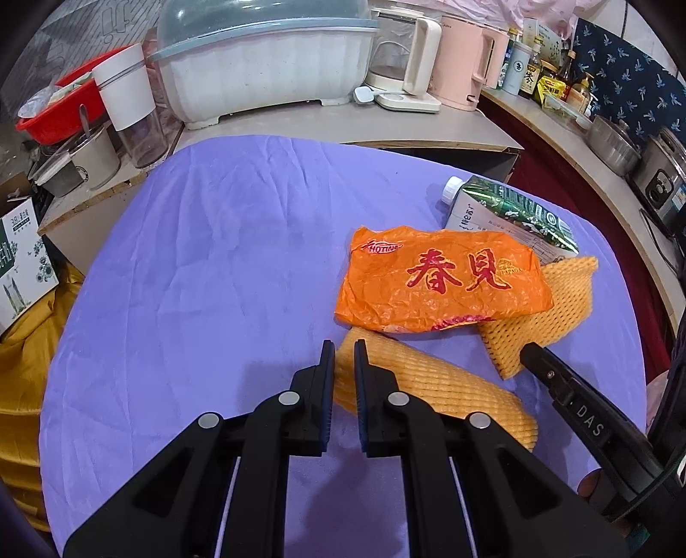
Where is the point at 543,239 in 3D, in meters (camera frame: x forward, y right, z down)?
(0.166, 0.159, -0.031)

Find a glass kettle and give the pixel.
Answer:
(403, 56)

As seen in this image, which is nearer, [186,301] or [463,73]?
[186,301]

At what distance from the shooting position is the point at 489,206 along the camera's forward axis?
17.9cm

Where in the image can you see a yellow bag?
(26, 365)

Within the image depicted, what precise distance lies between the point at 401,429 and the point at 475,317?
102 mm

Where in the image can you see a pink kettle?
(463, 60)

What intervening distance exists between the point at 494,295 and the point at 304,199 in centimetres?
17.3

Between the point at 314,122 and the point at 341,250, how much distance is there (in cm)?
30.3

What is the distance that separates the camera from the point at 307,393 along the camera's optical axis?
0.082 m

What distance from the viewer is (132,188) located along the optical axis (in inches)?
12.12

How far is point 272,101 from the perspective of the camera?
381 mm

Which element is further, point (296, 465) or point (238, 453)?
point (296, 465)

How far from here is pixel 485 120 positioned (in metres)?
0.488

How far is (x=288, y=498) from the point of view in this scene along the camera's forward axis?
11.0 centimetres

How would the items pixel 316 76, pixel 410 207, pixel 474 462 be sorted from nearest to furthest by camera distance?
pixel 474 462, pixel 410 207, pixel 316 76

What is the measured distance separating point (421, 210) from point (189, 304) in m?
0.213

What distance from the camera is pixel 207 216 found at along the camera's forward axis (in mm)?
211

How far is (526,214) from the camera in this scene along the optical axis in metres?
0.173

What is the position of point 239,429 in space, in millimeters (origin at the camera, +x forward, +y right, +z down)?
(67, -32, 47)

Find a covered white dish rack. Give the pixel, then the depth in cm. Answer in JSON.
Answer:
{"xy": [266, 69], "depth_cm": 31.2}

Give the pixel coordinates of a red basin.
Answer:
(60, 112)

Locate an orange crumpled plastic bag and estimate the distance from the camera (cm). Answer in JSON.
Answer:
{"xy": [437, 283], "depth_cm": 16.0}
